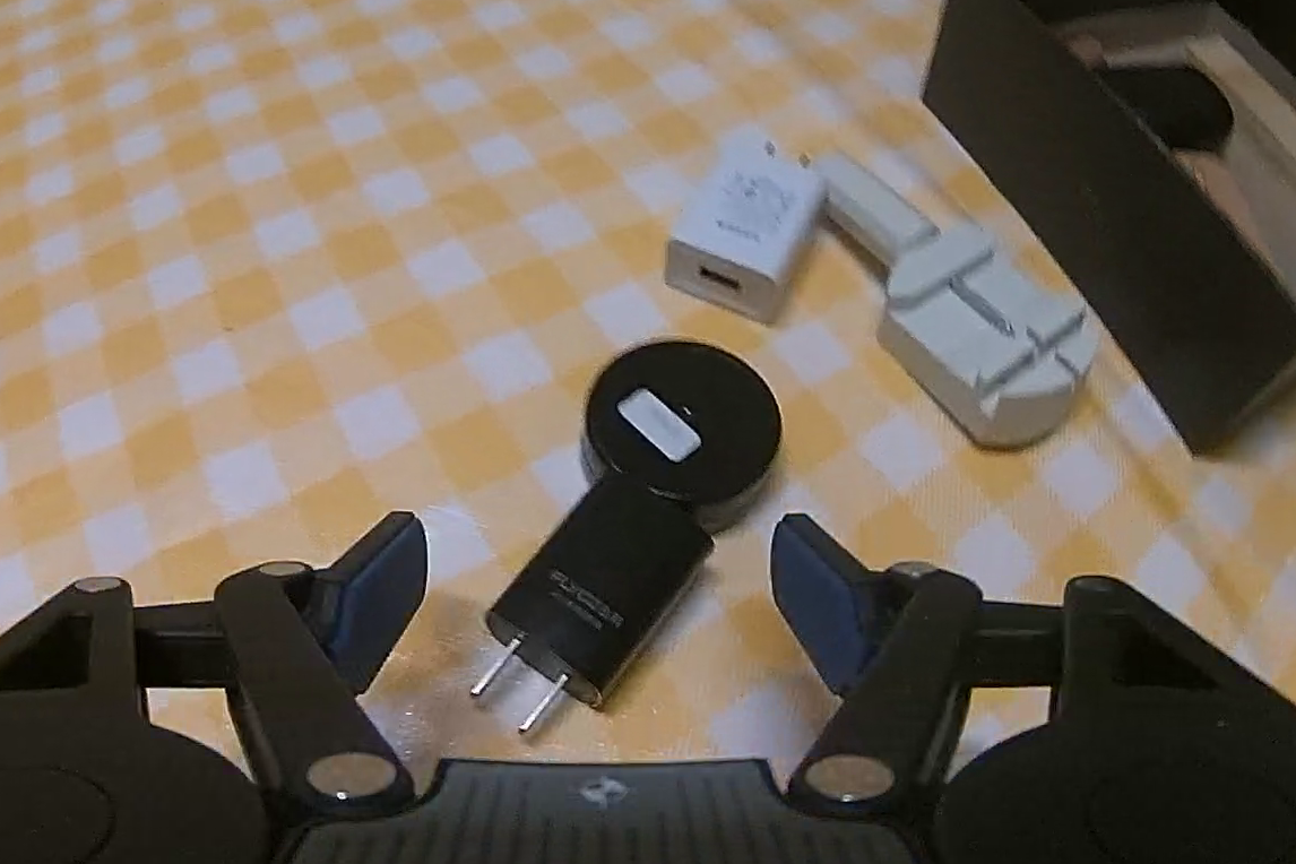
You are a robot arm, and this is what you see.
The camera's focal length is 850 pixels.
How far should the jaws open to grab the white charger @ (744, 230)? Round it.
approximately 0.03m
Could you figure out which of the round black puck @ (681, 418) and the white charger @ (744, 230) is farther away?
the white charger
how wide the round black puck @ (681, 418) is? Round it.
approximately 0.05m
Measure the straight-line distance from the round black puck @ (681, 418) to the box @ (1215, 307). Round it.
approximately 0.16m
